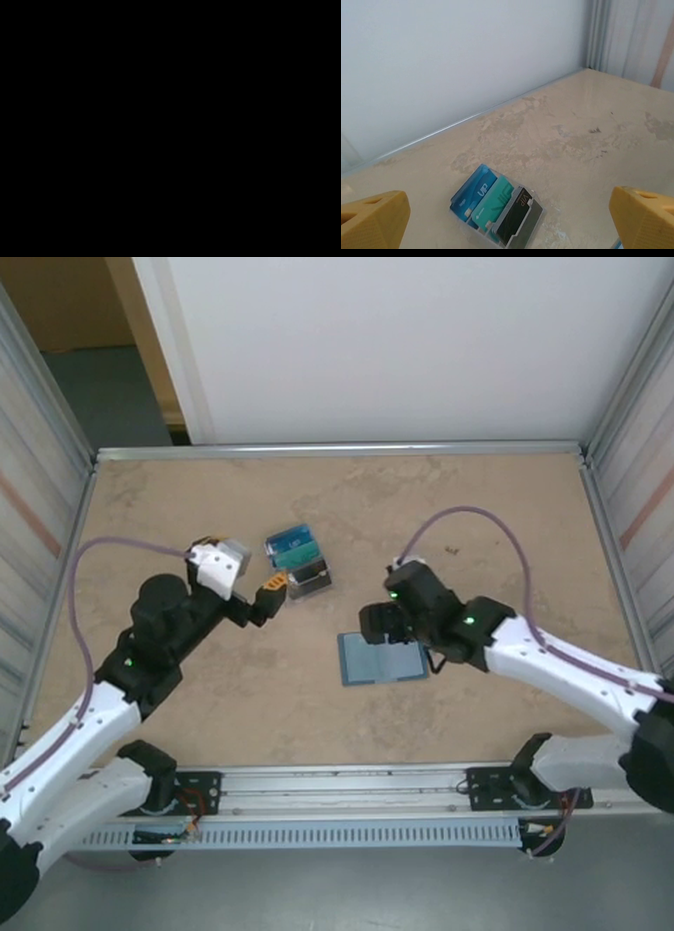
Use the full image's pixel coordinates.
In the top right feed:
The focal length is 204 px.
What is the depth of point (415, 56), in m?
0.54
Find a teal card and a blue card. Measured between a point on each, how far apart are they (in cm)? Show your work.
Teal card: at (493, 204), depth ≈ 32.0 cm
Blue card: at (471, 192), depth ≈ 32.5 cm
Offset across the image ≈ 3.8 cm
Depth offset = 32.5 − 32.0 = 0.5 cm
Straight-line distance = √(offset across the image² + depth offset²) = √(3.8² + 0.5²) = 3.8 cm
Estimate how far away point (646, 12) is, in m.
0.65
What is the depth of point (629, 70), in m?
0.76
